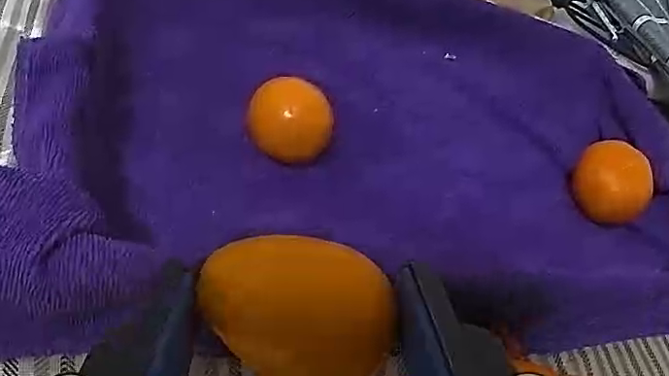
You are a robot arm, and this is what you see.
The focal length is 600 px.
(1) Is it correct to say that the oval orange fruit @ (304, 310) sits nearer to the camera than the small round orange @ (287, 113)?
Solution: yes
(2) Sorting items by how far they are from the camera, closest first, does the oval orange fruit @ (304, 310) come after the small round orange @ (287, 113)?
Solution: no
